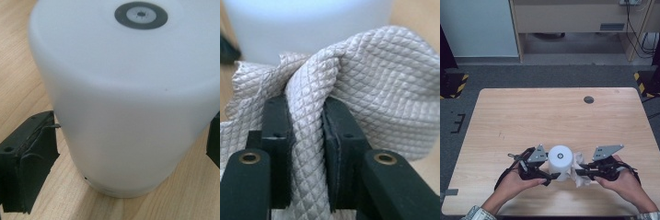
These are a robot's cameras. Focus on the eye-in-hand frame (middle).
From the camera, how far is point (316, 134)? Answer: 3.4 inches
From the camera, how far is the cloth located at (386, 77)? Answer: 4.3 inches
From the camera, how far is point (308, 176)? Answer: 3.1 inches
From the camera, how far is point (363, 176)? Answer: 2.8 inches
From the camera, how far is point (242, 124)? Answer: 4.3 inches
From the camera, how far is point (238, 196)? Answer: 2.1 inches
